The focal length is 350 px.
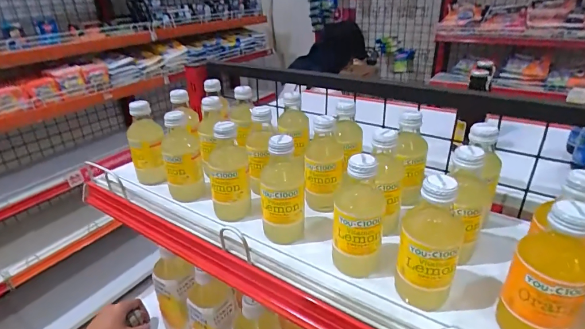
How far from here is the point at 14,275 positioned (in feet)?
4.088

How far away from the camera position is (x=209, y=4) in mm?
1811

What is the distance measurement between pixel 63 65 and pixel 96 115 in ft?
1.635

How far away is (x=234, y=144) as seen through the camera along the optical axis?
43.0 centimetres

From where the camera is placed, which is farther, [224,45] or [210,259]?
[224,45]

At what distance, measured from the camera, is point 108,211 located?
1.768 ft

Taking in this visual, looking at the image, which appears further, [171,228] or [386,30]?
[386,30]

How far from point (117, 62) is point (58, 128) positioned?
44.6 centimetres

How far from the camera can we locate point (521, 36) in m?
1.496

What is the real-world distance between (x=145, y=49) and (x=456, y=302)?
1.573 meters

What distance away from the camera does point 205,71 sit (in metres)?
0.657

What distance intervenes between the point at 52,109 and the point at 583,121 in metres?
1.479

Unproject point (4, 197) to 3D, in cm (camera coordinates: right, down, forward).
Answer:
(-105.3, 12.1, 127.5)

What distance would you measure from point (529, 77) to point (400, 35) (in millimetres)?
735

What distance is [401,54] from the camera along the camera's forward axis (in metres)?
1.974

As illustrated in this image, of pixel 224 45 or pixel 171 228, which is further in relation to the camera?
pixel 224 45

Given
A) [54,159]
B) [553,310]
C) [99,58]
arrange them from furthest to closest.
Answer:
[54,159], [99,58], [553,310]

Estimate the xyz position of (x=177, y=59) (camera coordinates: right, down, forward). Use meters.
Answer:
(-0.537, -0.492, 1.628)

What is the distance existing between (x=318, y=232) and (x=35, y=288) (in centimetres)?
199.3

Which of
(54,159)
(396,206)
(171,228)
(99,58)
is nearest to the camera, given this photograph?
(396,206)

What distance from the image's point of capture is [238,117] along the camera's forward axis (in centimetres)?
57.5

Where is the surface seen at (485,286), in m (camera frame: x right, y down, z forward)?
(0.193, 0.122, 0.348)

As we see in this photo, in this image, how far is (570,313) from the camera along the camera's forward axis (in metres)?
0.262
